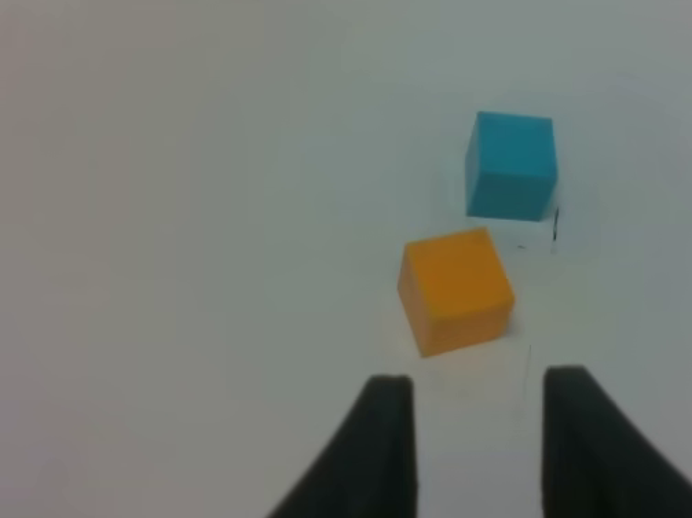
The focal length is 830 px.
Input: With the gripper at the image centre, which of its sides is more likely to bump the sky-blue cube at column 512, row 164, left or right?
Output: right
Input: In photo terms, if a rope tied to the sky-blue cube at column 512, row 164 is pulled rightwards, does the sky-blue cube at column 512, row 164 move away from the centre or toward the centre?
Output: away from the centre
